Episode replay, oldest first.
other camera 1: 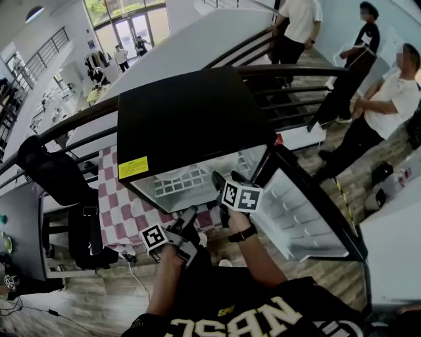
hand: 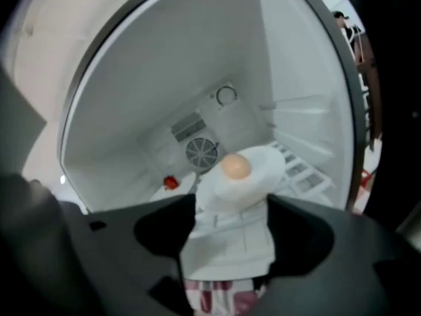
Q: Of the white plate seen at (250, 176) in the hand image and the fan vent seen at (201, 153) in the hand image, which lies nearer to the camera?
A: the white plate
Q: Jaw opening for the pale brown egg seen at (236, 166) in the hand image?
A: approximately 4.2 cm
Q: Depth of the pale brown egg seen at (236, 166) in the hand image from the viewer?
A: approximately 15.8 cm
